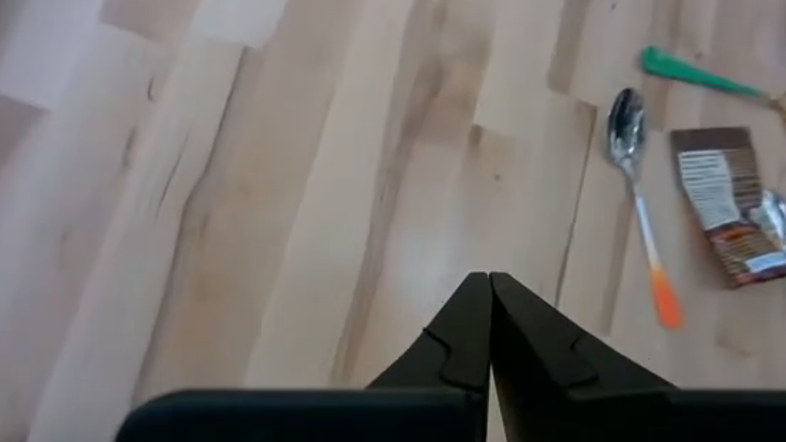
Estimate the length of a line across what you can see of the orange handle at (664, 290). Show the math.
Real size ≈ 4.2 cm
Edge pixels: (659, 269), (673, 327)
Apparent size = √((673 − 659)² + (327 − 269)²) = 60 px
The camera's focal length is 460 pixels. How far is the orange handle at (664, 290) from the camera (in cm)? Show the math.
Distance = focal length × real size / apparent size = 460 × 4.2 / 60 = 32.2 cm
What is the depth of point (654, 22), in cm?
35.4
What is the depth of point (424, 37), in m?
0.30
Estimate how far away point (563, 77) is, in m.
0.33
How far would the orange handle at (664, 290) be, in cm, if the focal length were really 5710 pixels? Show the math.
Distance = focal length × real size / apparent size = 5710 × 4.2 / 60 = 399.7 cm
